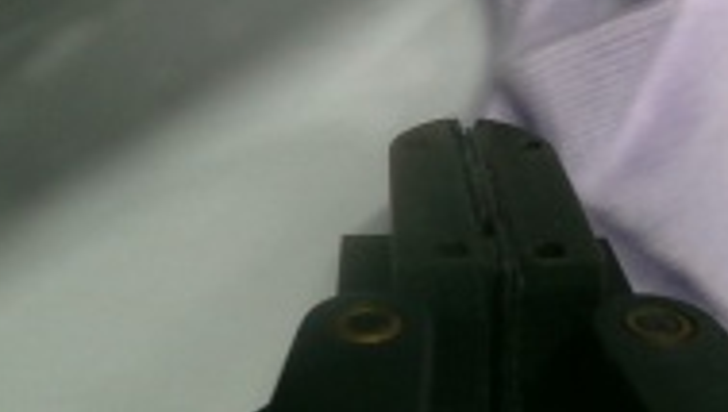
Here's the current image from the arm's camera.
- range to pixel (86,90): 11.0 centimeters
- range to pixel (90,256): 10.6 centimeters
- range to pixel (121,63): 11.1 centimeters
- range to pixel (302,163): 11.4 centimeters
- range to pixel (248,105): 11.4 centimeters
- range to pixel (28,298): 10.3 centimeters
